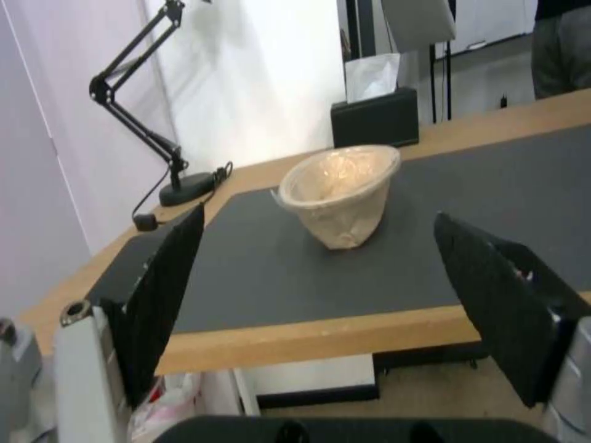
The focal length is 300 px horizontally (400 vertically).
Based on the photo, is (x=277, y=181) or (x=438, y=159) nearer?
(x=438, y=159)

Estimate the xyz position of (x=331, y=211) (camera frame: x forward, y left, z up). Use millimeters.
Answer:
(320, -39, 10)

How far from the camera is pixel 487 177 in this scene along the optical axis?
456mm

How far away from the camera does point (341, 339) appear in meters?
0.283

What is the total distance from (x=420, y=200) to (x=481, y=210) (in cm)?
8.2

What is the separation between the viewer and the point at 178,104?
34.71 inches

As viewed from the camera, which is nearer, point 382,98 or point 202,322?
point 202,322

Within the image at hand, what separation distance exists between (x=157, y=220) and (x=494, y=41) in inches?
110.14

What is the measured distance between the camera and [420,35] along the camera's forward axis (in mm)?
1780

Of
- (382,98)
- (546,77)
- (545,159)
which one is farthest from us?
(546,77)

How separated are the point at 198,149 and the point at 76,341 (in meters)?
0.899

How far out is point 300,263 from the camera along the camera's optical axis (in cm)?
38.4

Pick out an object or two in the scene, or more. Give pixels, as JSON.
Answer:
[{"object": "bowl", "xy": [339, 191]}]

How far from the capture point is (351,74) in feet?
2.330

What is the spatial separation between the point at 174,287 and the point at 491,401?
1280 mm

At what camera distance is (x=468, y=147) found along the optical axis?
579 millimetres

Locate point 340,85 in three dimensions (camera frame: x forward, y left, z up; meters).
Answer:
(0.824, -0.127, 0.287)

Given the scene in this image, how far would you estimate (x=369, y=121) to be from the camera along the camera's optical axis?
0.687m
